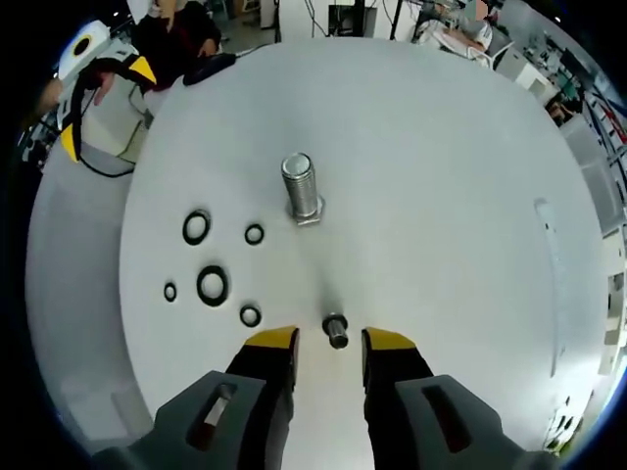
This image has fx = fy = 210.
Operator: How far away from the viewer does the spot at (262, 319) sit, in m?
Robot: 0.153 metres.
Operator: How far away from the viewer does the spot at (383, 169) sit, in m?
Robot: 0.189 metres.
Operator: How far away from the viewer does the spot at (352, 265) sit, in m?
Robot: 0.164 metres.
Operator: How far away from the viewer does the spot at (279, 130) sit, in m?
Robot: 0.204 metres.
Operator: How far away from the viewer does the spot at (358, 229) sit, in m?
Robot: 0.172 metres.
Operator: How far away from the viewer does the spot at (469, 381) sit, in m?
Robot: 0.129 metres.
